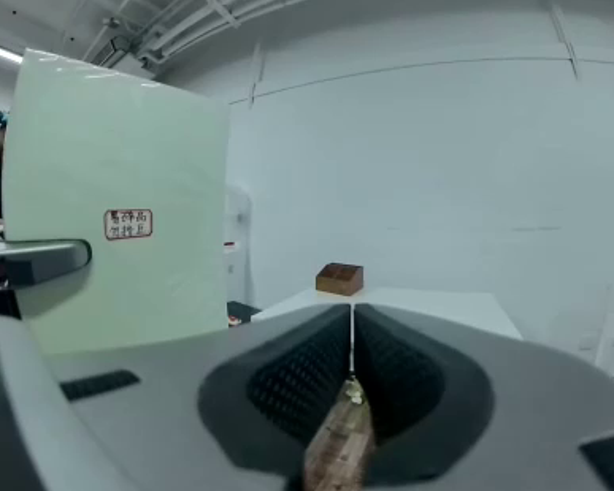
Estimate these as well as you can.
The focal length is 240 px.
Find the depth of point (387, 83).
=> 127.2 centimetres
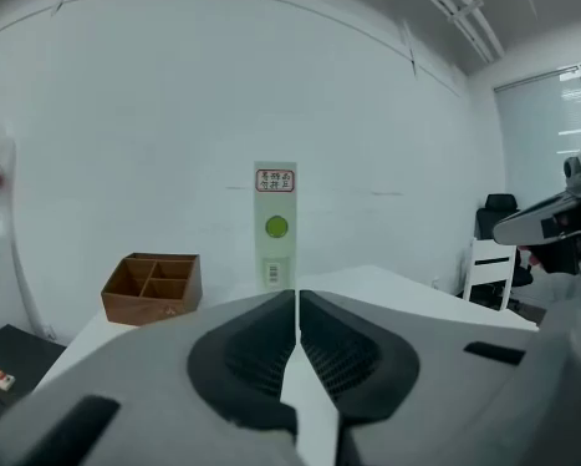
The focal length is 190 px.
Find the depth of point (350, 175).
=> 88.6 centimetres
